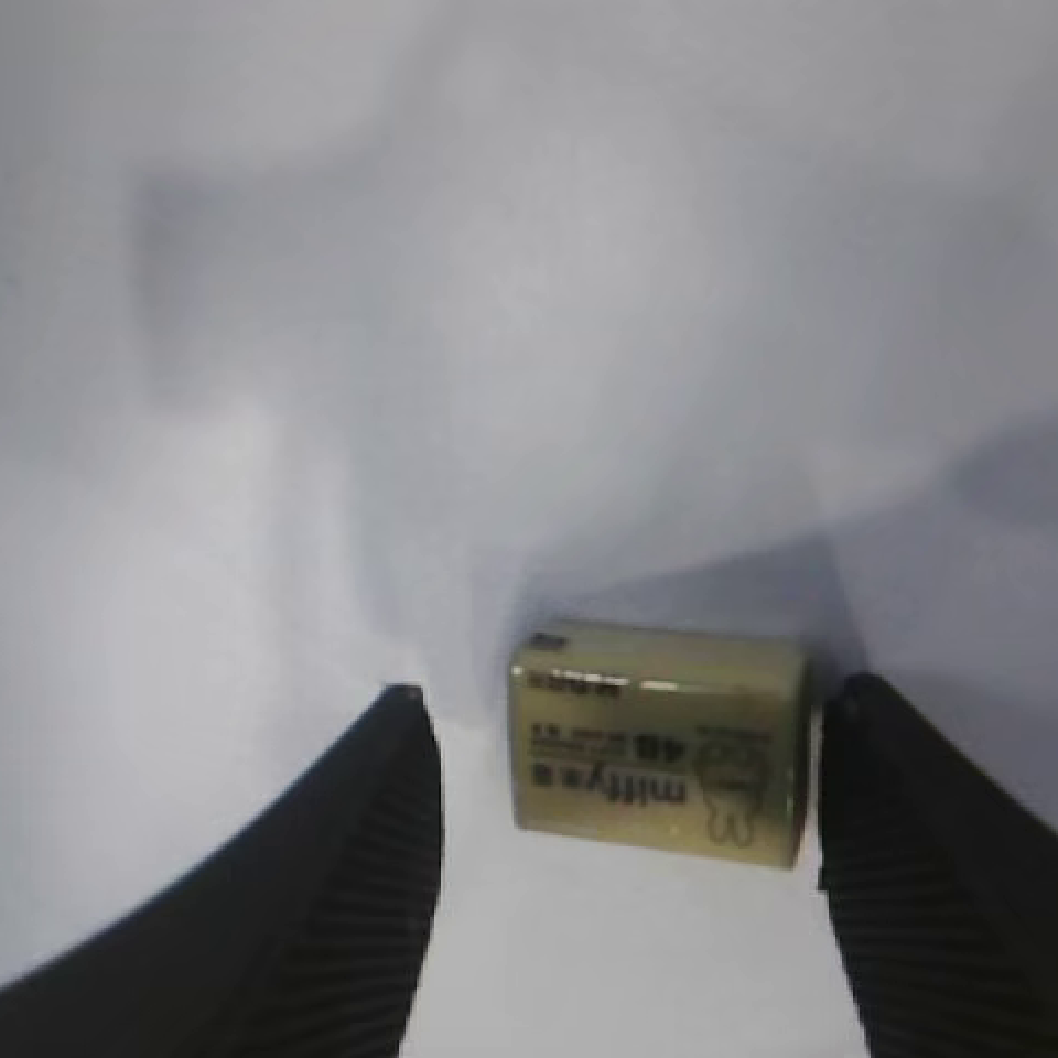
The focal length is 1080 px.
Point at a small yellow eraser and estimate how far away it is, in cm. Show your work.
Position in the image: (660, 750)
Opposite edges: (652, 848), (670, 628)
Size in pixels = sqrt((670 - 652)^2 + (848 - 628)^2) = 221 px
Real size: about 2.3 cm
Depth = focal length * real size / size in pixels = 1080 * 2.3 / 221 = 11.2 cm
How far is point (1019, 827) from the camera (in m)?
0.086
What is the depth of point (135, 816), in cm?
15.4
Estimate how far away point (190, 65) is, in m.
0.118
